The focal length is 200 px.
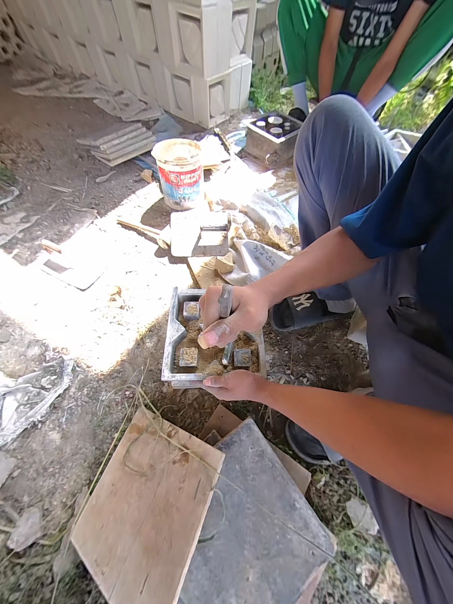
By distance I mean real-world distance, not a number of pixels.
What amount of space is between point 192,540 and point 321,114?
0.77m

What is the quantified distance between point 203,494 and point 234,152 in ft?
4.38

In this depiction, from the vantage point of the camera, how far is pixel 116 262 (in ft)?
2.36

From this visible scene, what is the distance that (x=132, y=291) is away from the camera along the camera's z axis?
0.67 meters

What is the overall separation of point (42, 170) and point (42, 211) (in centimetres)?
27.3

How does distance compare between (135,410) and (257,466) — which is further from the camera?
(135,410)

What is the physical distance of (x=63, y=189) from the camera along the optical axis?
2.921 feet

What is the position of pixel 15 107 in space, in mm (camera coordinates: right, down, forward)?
(-1228, -1131, 1161)

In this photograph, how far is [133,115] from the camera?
1.14 m

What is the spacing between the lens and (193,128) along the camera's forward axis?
3.665ft

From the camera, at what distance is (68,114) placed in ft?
3.74

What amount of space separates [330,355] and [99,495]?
639 mm

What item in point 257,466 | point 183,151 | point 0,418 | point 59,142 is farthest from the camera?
point 59,142

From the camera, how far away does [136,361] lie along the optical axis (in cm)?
56.6

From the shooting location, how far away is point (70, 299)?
0.65m

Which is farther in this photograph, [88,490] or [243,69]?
[243,69]

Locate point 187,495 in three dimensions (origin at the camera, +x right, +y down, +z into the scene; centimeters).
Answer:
(-6.9, 34.3, 35.4)

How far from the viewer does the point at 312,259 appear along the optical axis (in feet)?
1.00

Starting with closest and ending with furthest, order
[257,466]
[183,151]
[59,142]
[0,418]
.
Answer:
[257,466], [0,418], [183,151], [59,142]

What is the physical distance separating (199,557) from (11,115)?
6.679 ft

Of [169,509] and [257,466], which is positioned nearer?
[169,509]

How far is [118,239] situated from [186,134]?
762 mm

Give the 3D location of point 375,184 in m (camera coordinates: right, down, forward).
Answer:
(0.284, -0.224, 0.380)
